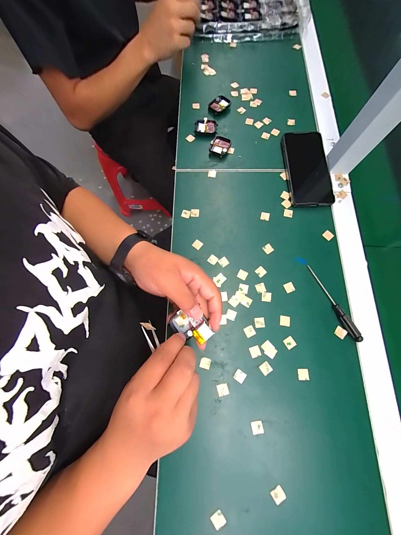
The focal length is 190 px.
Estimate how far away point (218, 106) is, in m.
0.425
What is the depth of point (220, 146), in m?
0.396
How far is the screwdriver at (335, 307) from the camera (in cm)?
31.4
